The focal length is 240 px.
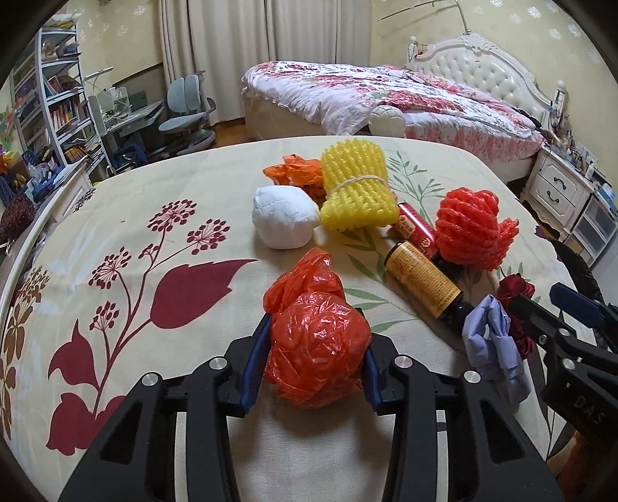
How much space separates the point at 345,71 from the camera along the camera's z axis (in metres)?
1.54

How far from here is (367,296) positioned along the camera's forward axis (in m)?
0.14

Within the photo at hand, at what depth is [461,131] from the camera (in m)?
0.61

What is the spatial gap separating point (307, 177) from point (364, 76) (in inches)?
51.11

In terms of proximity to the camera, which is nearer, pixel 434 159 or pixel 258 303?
pixel 258 303

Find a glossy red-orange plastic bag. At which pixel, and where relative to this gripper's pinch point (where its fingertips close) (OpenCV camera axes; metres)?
(317,348), offset (0.003, -0.003, -0.050)

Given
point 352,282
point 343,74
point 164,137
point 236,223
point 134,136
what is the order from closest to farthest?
point 352,282 → point 236,223 → point 343,74 → point 134,136 → point 164,137

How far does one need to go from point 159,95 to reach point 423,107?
8.652 feet

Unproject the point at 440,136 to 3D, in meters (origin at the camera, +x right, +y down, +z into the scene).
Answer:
(0.411, -0.391, 0.592)

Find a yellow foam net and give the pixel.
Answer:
(357,189)

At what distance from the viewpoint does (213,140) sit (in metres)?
1.96

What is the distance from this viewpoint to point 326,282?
0.11 m

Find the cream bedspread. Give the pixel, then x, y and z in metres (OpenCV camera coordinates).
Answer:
(162, 185), at (-0.195, -0.098, 0.258)

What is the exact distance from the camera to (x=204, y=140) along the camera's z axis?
189.2 cm

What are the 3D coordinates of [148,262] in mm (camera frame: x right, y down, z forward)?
(-139, 2, 170)

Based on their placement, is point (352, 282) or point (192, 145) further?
point (192, 145)

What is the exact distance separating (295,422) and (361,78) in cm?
134.1

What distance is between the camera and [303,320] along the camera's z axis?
88mm

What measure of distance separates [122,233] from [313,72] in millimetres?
1510

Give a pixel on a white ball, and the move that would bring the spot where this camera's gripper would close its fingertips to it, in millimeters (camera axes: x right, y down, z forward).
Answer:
(284, 222), offset (-16, -58, 16)

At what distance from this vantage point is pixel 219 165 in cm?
28.0
